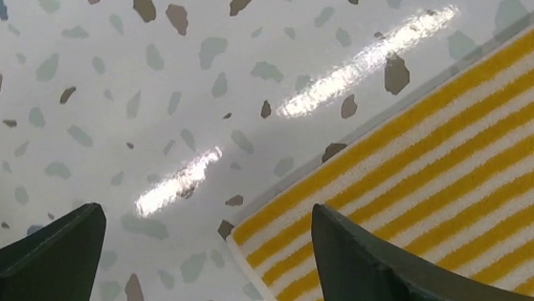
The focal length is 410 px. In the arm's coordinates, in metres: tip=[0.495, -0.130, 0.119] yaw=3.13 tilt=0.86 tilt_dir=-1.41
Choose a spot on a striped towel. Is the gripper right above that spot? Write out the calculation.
Striped towel: pixel (450, 181)
Spot straight below the gripper: (245, 184)
Error right in the picture: about 0.117 m
Error up in the picture: about 0.003 m
Picture right, in the arm's axes = (cos(yaw), sin(yaw)) = (cos(3.13), sin(3.13)) = (-1.000, 0.012)
Picture up, in the arm's axes = (-sin(yaw), cos(yaw)) = (-0.012, -1.000)
Move = error right * picture right + error up * picture up = 0.117 * (-1.000, 0.012) + 0.003 * (-0.012, -1.000) = (-0.117, -0.002) m
New position = tip + move = (0.495, -0.130) + (-0.117, -0.002) = (0.378, -0.132) m
Length of the move = sqrt((-0.117)^2 + (-0.002)^2) = 0.117 m
Lined up (within 0.02 m)? 0.117 >= 0.02, so no
